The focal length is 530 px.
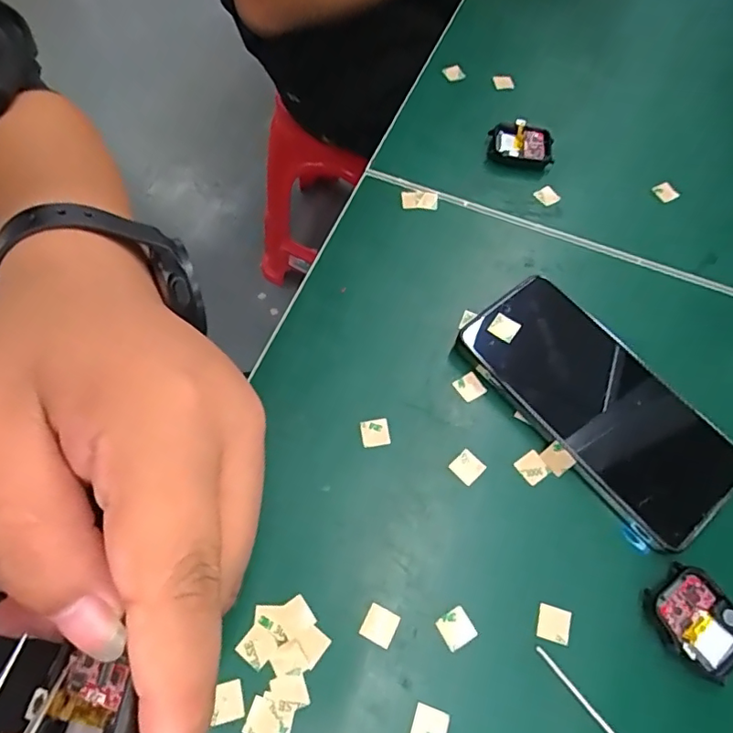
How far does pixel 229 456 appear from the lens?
0.138 metres

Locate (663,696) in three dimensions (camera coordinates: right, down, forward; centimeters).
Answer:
(13.7, 15.3, 24.7)

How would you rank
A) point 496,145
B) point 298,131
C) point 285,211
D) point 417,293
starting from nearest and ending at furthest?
point 417,293 < point 496,145 < point 298,131 < point 285,211

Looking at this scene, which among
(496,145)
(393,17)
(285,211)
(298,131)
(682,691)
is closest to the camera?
(682,691)

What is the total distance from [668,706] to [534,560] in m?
0.082

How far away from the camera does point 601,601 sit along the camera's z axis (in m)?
0.267

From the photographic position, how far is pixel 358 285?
0.343m

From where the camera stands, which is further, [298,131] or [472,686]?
[298,131]

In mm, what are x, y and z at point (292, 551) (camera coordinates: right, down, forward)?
(-38, 94, 272)

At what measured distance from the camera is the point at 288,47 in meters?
0.607

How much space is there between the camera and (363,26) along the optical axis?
1.952ft

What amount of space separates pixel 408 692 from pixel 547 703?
0.065m

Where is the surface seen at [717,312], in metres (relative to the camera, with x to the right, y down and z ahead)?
(0.235, -0.036, 0.358)

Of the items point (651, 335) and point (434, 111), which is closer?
point (651, 335)

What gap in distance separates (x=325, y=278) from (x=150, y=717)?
0.871 feet

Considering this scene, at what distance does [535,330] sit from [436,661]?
0.616 ft

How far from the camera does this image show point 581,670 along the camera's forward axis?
0.827 ft

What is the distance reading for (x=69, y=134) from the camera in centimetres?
28.6

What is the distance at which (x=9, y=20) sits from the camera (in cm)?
28.4

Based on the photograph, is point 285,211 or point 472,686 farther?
point 285,211

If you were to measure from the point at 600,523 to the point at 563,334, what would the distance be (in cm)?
11.0

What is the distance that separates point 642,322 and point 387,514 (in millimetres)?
229

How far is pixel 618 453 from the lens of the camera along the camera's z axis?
0.317 metres
